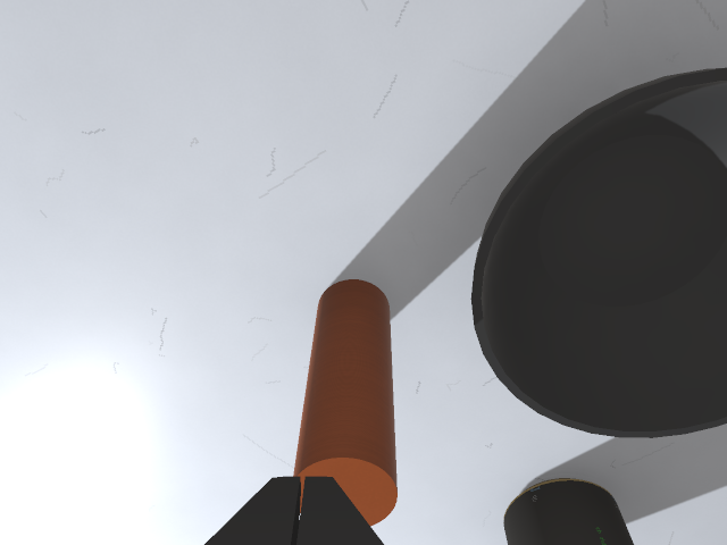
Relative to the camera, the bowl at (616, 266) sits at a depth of 9 inches.
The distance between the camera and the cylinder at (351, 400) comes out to 7 inches.
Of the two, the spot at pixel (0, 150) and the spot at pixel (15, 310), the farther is the spot at pixel (15, 310).
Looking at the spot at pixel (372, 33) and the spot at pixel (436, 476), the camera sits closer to the spot at pixel (372, 33).
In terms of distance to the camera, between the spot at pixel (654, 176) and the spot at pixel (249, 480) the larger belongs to the spot at pixel (249, 480).
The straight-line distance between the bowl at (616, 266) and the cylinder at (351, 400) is 4 inches.
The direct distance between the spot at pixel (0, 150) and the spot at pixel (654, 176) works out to 9 inches.
